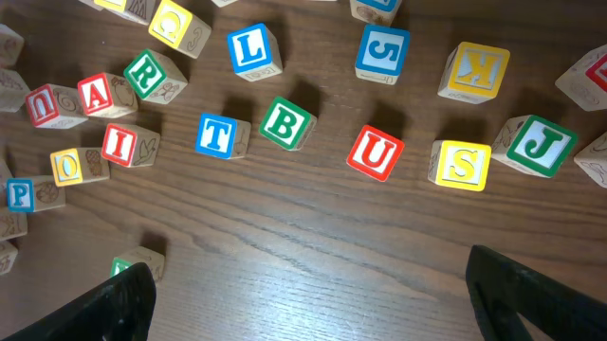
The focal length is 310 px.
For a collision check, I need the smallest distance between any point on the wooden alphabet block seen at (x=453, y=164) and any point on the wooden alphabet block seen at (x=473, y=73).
1.1 inches
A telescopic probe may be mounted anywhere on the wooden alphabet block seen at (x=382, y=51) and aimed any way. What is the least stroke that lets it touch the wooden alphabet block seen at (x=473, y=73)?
1.0 inches
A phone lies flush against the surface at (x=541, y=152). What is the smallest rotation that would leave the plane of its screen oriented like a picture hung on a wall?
89°
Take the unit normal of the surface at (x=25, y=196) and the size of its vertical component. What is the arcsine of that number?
90°
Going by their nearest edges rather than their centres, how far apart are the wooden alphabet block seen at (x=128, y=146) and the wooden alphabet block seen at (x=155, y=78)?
0.9 inches
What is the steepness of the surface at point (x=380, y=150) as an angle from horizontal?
0°
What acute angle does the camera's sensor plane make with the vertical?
78°
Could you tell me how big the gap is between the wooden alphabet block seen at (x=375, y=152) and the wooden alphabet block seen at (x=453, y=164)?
0.8 inches
